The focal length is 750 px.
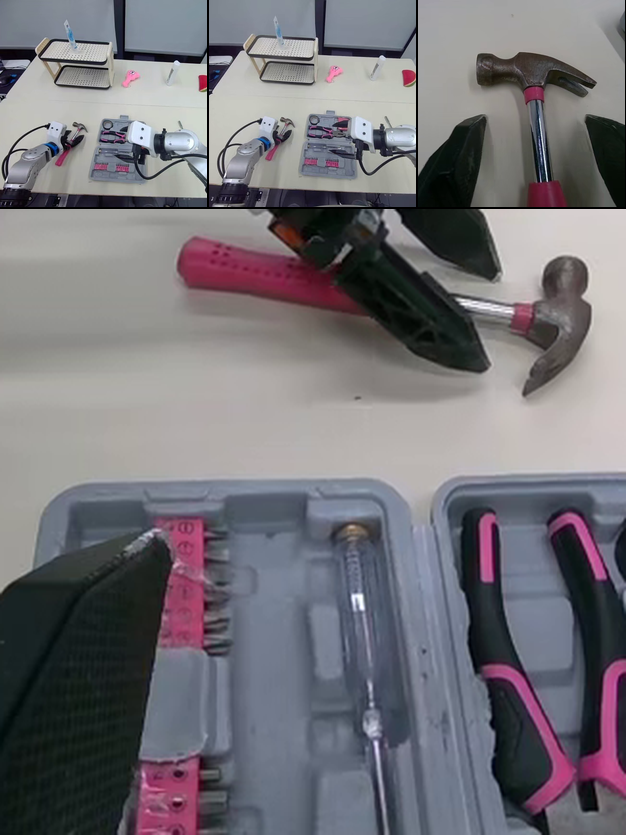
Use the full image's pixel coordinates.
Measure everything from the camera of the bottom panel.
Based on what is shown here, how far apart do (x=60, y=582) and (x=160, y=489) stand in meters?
0.175

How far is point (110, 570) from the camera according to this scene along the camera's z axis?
0.083m

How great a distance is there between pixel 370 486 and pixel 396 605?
43 millimetres

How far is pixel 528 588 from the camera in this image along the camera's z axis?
25.2 centimetres

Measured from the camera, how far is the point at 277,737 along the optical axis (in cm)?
22.6

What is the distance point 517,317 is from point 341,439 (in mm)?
99

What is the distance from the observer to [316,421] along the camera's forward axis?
294 mm

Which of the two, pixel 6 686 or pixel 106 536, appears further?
pixel 106 536

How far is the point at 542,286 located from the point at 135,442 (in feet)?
0.653

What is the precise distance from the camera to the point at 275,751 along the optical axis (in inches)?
8.81

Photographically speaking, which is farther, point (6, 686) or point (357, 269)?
point (357, 269)

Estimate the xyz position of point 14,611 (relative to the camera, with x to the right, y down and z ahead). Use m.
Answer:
(-0.028, 0.008, 0.072)

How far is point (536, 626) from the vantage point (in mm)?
244

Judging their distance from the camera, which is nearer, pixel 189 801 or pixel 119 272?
pixel 189 801

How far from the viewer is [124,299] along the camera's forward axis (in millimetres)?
322

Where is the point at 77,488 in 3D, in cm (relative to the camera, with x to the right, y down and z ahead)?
(-7.6, -1.1, 24.9)

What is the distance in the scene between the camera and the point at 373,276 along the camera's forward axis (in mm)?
277

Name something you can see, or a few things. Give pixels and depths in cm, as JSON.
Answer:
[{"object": "open tool case", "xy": [264, 617], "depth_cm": 24.5}]
